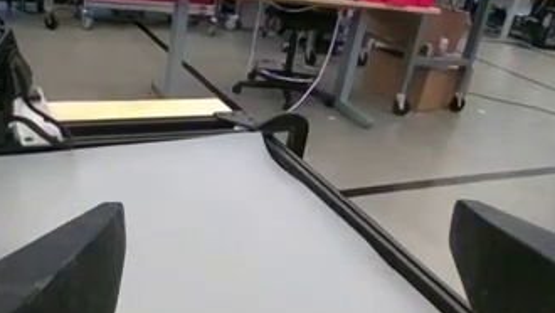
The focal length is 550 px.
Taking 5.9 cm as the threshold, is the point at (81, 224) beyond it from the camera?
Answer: Yes
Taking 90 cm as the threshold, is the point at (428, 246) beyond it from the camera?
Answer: Yes
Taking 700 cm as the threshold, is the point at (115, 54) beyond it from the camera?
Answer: No
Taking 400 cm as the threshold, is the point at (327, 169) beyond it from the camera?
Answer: No
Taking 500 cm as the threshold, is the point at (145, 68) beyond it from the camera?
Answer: No
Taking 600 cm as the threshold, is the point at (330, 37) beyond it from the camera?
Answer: No
